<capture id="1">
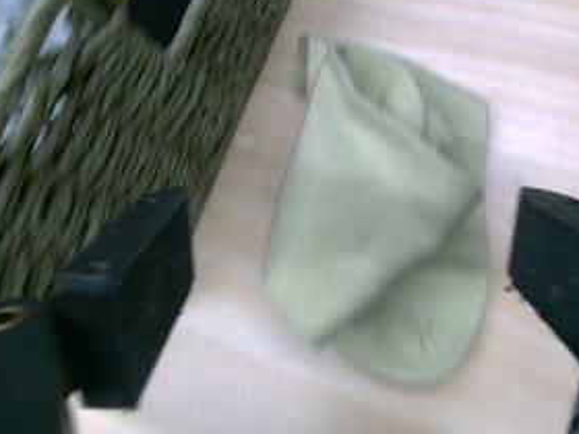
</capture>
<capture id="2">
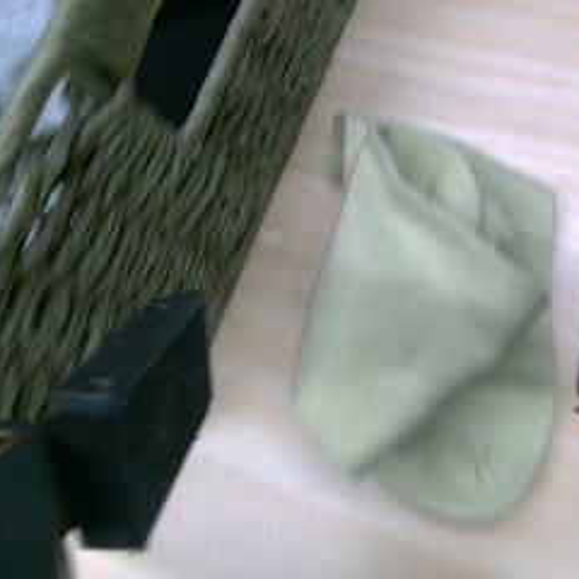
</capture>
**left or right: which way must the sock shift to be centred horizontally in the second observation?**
left

